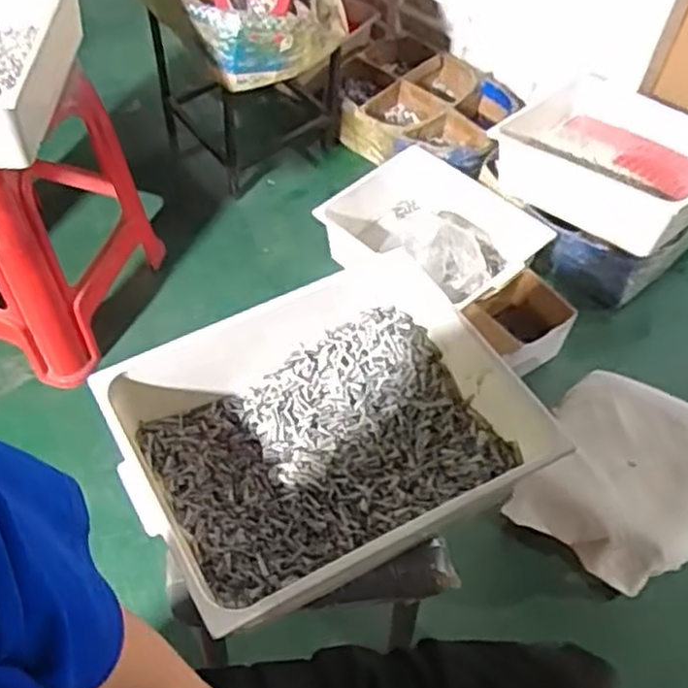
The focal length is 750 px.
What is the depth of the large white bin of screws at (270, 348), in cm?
72.8
